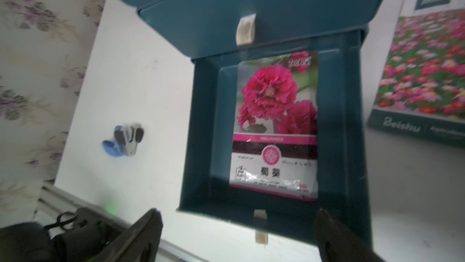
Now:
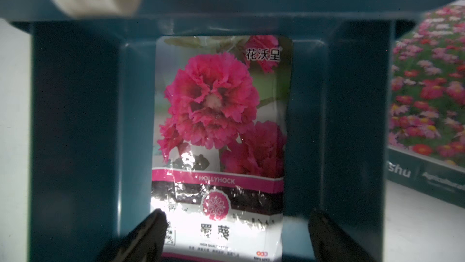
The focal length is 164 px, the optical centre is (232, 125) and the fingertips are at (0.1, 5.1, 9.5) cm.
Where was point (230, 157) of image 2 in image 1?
[280, 124]
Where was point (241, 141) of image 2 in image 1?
[287, 114]
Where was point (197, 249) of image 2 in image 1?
[259, 184]
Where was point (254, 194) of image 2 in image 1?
[296, 146]
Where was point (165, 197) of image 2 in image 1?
[240, 151]
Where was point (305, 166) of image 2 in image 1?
[332, 127]
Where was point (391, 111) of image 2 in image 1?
[398, 87]
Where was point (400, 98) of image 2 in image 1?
[405, 77]
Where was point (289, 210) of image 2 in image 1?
[322, 158]
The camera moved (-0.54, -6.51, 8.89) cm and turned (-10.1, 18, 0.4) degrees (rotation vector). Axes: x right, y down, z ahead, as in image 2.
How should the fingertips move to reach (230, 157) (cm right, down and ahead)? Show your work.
Match in image 1: (280, 124)
Lens distortion: small
Corrected for the turn = (280, 124) rotated by (10.1, -18, -0.4) degrees = (227, 95)
Shift in y = 95 - 157 = -62 px
Pixels from centre = 95 - 125 = -30 px
Depth = (focal length * move down - pixels from centre * move ahead) / shift = (164 * (-6.51) - (-30) * 8.89) / (-62) = (-1067.64 - (-266.7)) / (-62) = -800.94 / (-62) = 12.9 cm
Right of the camera = (x - centre x) * depth / focal length = (230 - 232) * 12.9 / 164 = -0.2 cm
Down from the camera = (y - centre y) * depth / focal length = (157 - 125) * 12.9 / 164 = 2.5 cm
From the fingertips = (right, down, depth) - fingertips = (-0.2, 2.5, 12.9) - (0.1, 5.1, 9.5) = (-0.3, -2.6, 3.4) cm
If I closed now, would that point be between the fingertips? no
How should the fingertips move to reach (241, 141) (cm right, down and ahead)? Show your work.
Match in image 1: (287, 114)
Lens distortion: small
Corrected for the turn = (287, 114) rotated by (10.1, -18, -0.4) degrees = (234, 85)
Shift in y = 85 - 141 = -56 px
Pixels from centre = 85 - 125 = -40 px
Depth = (focal length * move down - pixels from centre * move ahead) / shift = (164 * (-6.51) - (-40) * 8.89) / (-56) = (-1067.64 - (-355.6)) / (-56) = -712.04 / (-56) = 12.7 cm
Right of the camera = (x - centre x) * depth / focal length = (241 - 232) * 12.7 / 164 = 0.7 cm
Down from the camera = (y - centre y) * depth / focal length = (141 - 125) * 12.7 / 164 = 1.2 cm
From the fingertips = (right, down, depth) - fingertips = (0.7, 1.2, 12.7) - (0.1, 5.1, 9.5) = (0.6, -3.9, 3.2) cm
If I closed now, would that point be between the fingertips? no
